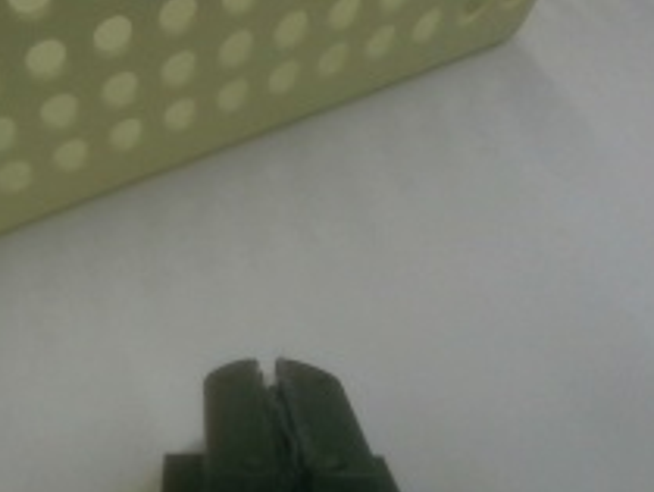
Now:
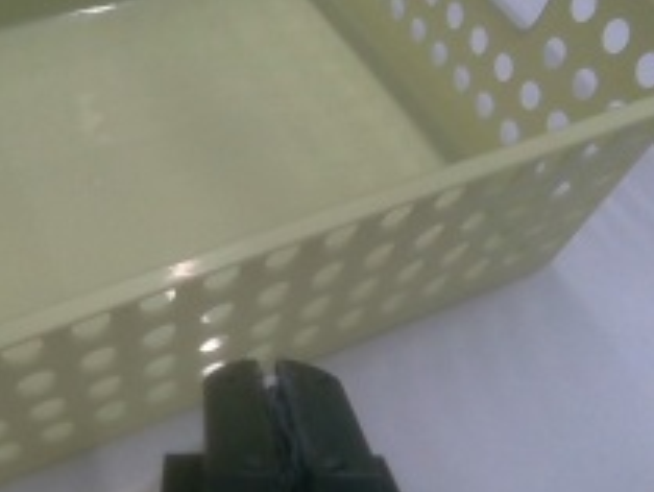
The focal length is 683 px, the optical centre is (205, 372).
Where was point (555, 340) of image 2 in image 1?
[519, 115]
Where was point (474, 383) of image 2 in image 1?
[427, 161]
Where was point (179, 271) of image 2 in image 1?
out of view
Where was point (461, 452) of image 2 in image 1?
[410, 229]
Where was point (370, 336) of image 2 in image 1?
[314, 114]
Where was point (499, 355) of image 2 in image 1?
[456, 132]
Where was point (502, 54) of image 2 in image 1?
out of view
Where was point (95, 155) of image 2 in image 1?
out of view
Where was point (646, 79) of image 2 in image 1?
out of view
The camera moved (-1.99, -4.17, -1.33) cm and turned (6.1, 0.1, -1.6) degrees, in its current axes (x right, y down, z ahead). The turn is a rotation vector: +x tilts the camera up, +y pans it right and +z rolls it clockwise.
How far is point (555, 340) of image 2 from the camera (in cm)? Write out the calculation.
Match in image 1: (519, 115)
Lens distortion: small
Corrected for the turn = (519, 115) rotated by (-6.1, -0.1, 1.6) degrees = (513, 204)
Parallax in y = 204 - 340 = -136 px
Pixels from centre = 204 - 372 = -168 px
Depth = (focal length * move down - pixels from centre * move ahead) / parallax = (683 * (-4.17) - (-168) * (-1.33)) / (-136) = (-2848.11 - 223.44) / (-136) = -3071.55 / (-136) = 22.6 cm
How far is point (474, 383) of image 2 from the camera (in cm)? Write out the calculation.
Match in image 1: (427, 161)
Lens distortion: small
Corrected for the turn = (427, 161) rotated by (-6.1, -0.1, 1.6) degrees = (425, 245)
Parallax in y = 245 - 383 = -138 px
Pixels from centre = 245 - 372 = -127 px
Depth = (focal length * move down - pixels from centre * move ahead) / parallax = (683 * (-4.17) - (-127) * (-1.33)) / (-138) = (-2848.11 - 168.91) / (-138) = -3017.02 / (-138) = 21.9 cm
